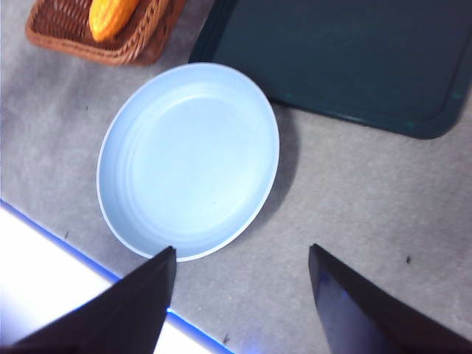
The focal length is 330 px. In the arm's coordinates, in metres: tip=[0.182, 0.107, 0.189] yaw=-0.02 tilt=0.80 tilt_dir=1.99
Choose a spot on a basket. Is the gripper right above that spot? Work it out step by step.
Basket: pixel (141, 44)
Where the gripper would land: (325, 277)
Gap right in the picture ≈ -0.152 m
Gap up in the picture ≈ 0.223 m
Picture right, in the arm's axes = (cos(yaw), sin(yaw)) = (cos(-0.02), sin(-0.02)) = (1.000, -0.020)
Picture up, in the arm's axes = (-sin(yaw), cos(yaw)) = (0.020, 1.000)
Move = gap right × picture right + gap up × picture up = -0.152 × (1.000, -0.020) + 0.223 × (0.020, 1.000) = (-0.148, 0.226) m
New position = tip + move = (0.182, 0.107) + (-0.148, 0.226) = (0.034, 0.333) m
Distance to move = √((-0.148)² + 0.226²) = 0.270 m
Lined up (within 0.02 m)? 0.270 ≥ 0.02, so no
